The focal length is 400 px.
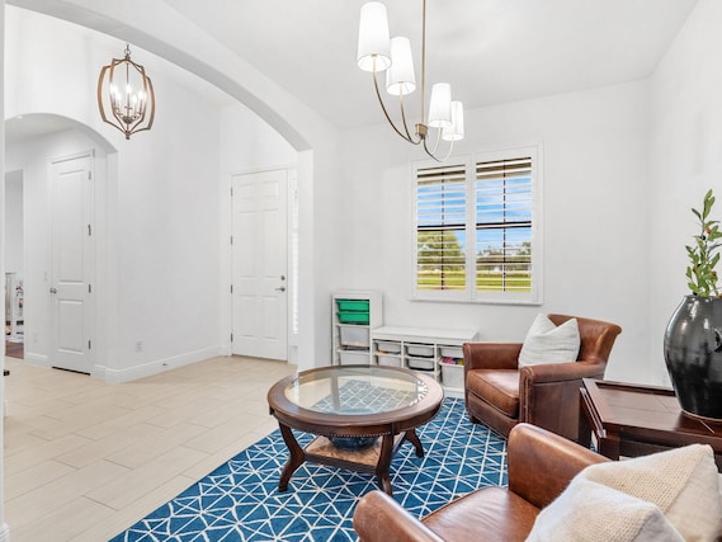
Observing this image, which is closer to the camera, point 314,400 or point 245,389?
point 314,400

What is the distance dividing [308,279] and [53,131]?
3.52 meters

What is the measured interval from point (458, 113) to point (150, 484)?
3019mm

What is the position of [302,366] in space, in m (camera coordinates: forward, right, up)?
(4.12, -0.60, -0.98)

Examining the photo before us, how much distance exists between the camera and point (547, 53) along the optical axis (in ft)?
9.54

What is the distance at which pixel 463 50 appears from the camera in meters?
2.86

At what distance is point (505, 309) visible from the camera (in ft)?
12.3

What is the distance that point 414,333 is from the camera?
12.5 ft

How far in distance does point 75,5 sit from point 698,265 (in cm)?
301

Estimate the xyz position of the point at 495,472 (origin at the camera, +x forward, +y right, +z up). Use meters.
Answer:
(2.30, 0.78, -1.17)

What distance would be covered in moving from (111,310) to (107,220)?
94 centimetres

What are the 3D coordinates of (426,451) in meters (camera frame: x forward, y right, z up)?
(2.59, 0.43, -1.17)

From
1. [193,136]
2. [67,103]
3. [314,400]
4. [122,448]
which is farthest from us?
[193,136]

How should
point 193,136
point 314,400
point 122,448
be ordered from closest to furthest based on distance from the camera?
point 314,400, point 122,448, point 193,136

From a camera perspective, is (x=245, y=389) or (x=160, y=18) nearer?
(x=160, y=18)

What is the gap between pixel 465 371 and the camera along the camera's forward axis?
3.05m

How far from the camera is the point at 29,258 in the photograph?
4.95 m

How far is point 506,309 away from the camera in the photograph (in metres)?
3.75

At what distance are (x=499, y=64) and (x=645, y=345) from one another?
2.57m

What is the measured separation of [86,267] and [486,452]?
4386mm

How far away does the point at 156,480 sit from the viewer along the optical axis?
7.57 ft

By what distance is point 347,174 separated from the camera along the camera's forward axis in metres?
4.49

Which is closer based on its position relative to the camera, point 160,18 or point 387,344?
point 160,18
